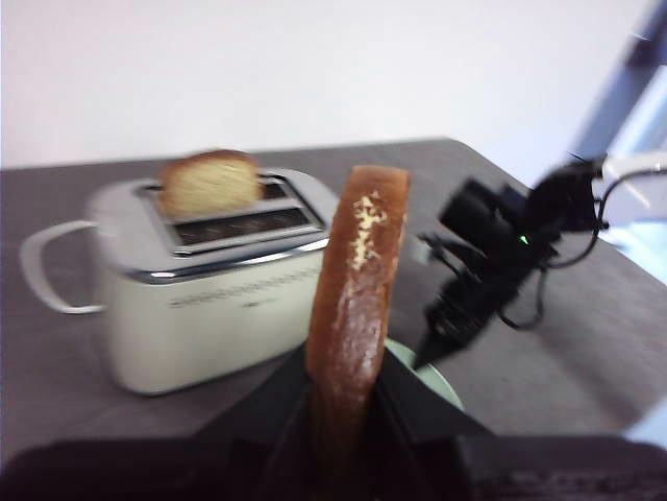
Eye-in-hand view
How far does the camera sit from the bread located at <356, 283>? (Unit: centimeters) No need to be exact. Leave out the unit. 10
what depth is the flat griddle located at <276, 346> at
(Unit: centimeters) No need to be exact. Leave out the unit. No flat griddle visible
